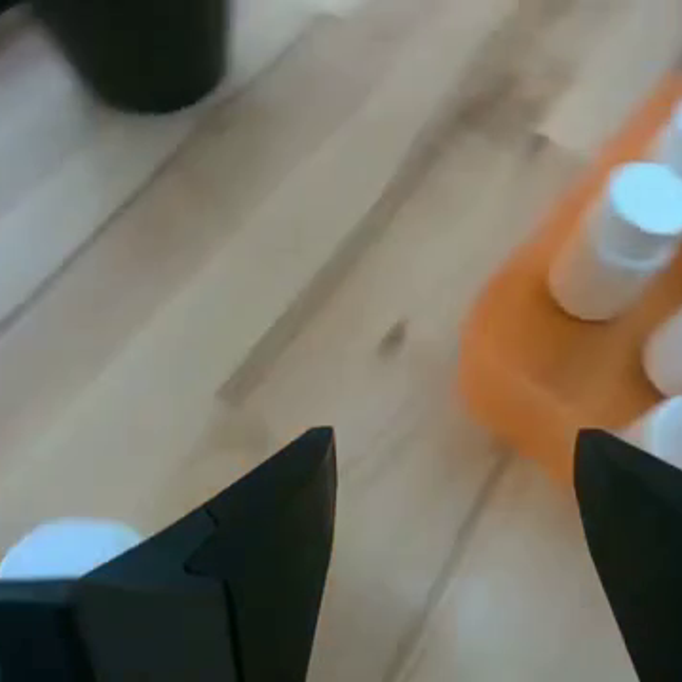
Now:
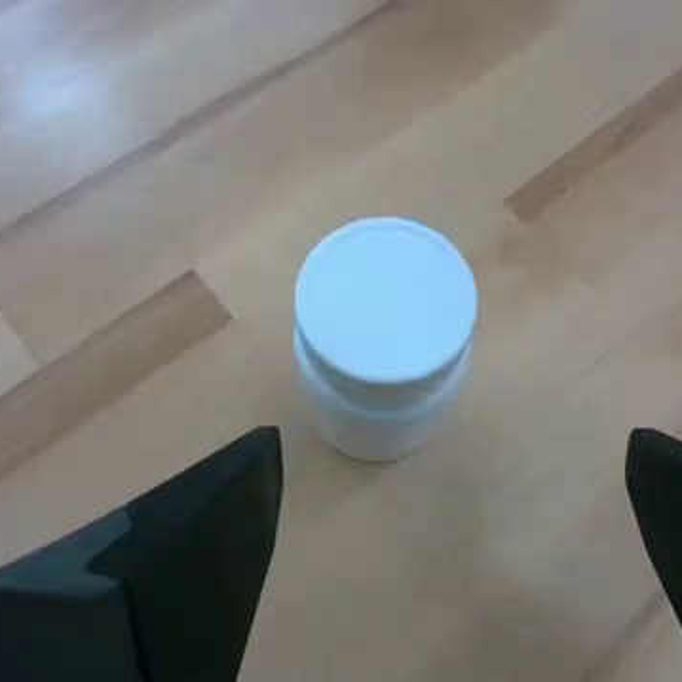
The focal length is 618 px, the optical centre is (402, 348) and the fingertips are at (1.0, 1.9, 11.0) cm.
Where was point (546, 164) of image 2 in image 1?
[247, 350]
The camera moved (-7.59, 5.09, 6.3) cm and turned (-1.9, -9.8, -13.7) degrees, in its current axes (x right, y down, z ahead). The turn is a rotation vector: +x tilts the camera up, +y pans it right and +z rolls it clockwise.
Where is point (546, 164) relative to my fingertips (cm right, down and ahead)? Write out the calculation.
In image 1: (247, 350)
Lens distortion: small
Without the rotation = (247, 350) rotated by (1.9, 9.8, 13.7) degrees = (361, 306)
Shift in x = 361 - 546 = -185 px
Pixels from centre = 361 - 402 = -41 px
Depth = (focal length * move right - pixels from centre * move ahead) / shift = (618 * (-7.59) - (-41) * 6.3) / (-185) = (-4690.62 - (-258.3)) / (-185) = -4432.32 / (-185) = 24.0 cm
Right of the camera = (x - centre x) * depth / focal length = (546 - 402) * 24.0 / 618 = 5.6 cm
Down from the camera = (y - centre y) * depth / focal length = (164 - 348) * 24.0 / 618 = -7.1 cm
From the fingertips = (right, down, depth) - fingertips = (5.6, -7.1, 24.0) - (1.0, 1.9, 11.0) = (4.6, -9.0, 13.0) cm
Would the fingertips close on that exact spot? no
